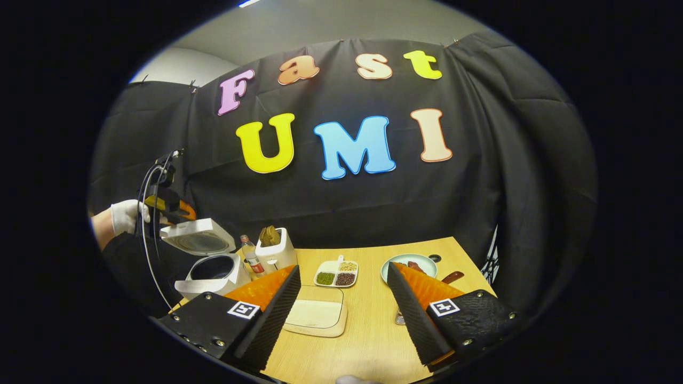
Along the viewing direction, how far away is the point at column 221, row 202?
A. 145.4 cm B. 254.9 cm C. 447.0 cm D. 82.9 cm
D.
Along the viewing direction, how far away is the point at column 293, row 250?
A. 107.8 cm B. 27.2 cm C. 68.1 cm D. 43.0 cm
C.
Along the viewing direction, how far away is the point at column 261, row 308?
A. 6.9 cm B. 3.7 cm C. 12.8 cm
A.
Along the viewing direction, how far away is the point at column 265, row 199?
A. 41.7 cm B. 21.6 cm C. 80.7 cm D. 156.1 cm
C.
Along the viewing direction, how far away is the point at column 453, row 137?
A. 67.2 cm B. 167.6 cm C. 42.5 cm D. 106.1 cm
A.
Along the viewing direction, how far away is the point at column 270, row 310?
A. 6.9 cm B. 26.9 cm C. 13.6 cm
A.
